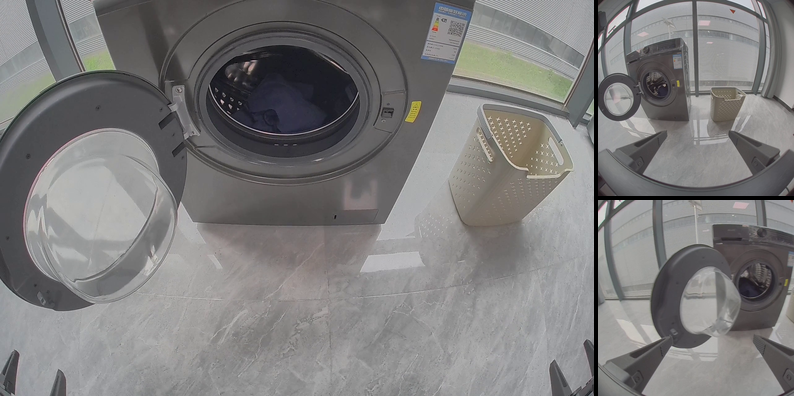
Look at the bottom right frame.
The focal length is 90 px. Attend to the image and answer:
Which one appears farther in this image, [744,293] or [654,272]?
[654,272]

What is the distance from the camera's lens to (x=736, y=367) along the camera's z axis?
0.438 meters

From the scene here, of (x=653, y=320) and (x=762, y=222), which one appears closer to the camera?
(x=653, y=320)

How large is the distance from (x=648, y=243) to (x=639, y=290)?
963 millimetres

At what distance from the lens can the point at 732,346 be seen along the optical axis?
0.587 meters

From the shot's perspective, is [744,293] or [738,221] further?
[738,221]

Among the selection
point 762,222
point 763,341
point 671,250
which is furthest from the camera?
point 671,250

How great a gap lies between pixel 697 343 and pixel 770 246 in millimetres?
671

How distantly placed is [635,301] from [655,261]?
978mm

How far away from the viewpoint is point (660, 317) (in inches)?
8.94

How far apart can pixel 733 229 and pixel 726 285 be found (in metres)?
0.328

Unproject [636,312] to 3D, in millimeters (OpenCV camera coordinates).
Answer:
(-986, 234, 1272)

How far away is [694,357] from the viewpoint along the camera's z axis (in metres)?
0.577

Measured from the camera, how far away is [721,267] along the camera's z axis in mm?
357

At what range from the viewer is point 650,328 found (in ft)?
3.012

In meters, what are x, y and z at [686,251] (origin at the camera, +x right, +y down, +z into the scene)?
(-0.030, -0.133, 0.231)

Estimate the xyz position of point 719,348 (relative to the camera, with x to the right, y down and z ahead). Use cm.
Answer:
(17.5, 40.0, 60.4)

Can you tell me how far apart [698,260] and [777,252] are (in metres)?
0.516

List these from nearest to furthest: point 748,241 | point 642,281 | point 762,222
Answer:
point 748,241, point 762,222, point 642,281

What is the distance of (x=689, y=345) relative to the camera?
12.94 inches

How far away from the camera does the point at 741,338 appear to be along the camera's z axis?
24.67 inches

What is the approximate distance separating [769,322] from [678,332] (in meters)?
0.783

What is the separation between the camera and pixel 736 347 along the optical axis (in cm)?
56.8
